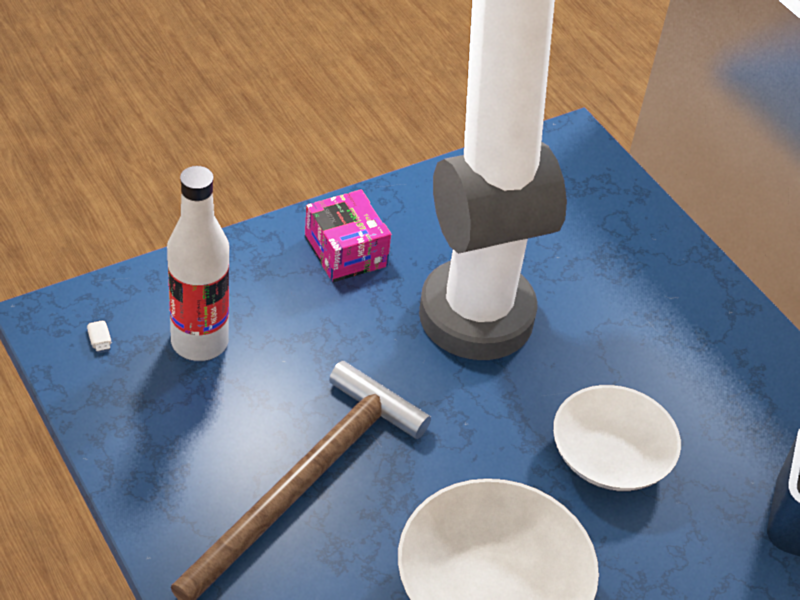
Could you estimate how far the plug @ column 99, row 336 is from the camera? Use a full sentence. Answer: The plug @ column 99, row 336 sits 1.53 meters from the camera.
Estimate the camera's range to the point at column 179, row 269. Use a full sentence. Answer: Looking through the camera, the point at column 179, row 269 is about 1.44 meters away.
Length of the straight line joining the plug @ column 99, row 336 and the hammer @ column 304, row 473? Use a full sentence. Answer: The direct distance between the plug @ column 99, row 336 and the hammer @ column 304, row 473 works out to 0.28 meters.
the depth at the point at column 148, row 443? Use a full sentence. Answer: From where the picture was taken, the point at column 148, row 443 is about 1.46 meters away.
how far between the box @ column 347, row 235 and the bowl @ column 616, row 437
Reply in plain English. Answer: Straight-line distance, the box @ column 347, row 235 to the bowl @ column 616, row 437: 0.36 meters.
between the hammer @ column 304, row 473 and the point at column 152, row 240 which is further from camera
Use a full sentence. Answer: Comparing the point at column 152, row 240 and the hammer @ column 304, row 473, the more distant object is the point at column 152, row 240.
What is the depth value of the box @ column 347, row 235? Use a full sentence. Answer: Seen from the camera, the box @ column 347, row 235 lies at a depth of 1.60 meters.
